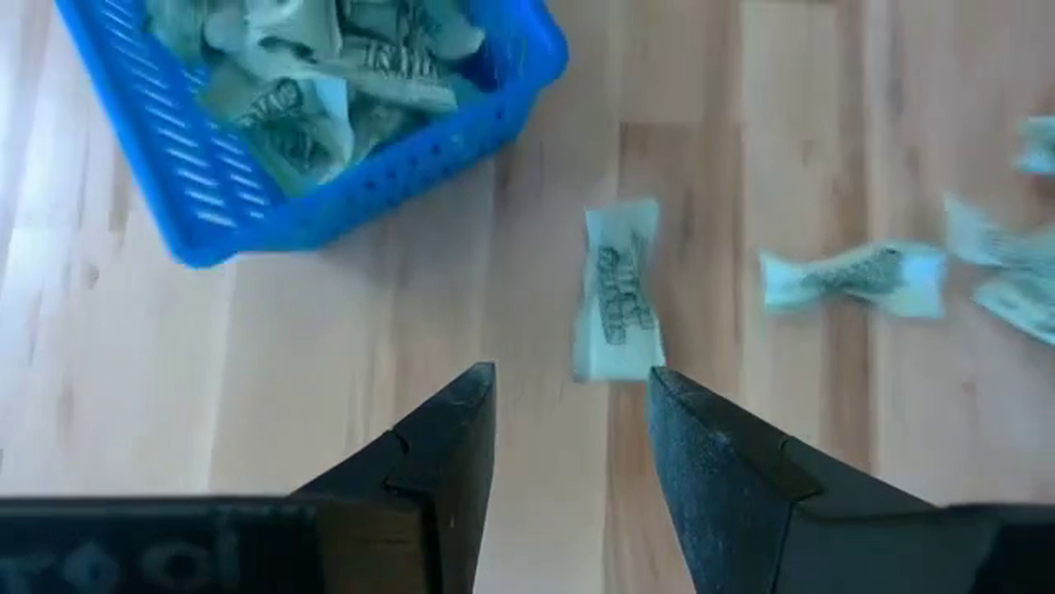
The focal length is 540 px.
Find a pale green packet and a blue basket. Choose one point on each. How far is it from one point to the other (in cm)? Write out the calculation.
Pale green packet: at (617, 352), depth ≈ 17.6 cm
Blue basket: at (225, 213), depth ≈ 15.4 cm
Difference in the image plane ≈ 12.4 cm
Depth difference = 17.6 − 15.4 = 2.2 cm
Total distance = √(difference in the image plane² + depth difference²) = √(12.4² + 2.2²) = 12.6 cm
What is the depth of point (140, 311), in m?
0.190
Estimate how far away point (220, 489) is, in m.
0.180
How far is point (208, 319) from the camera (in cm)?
18.9
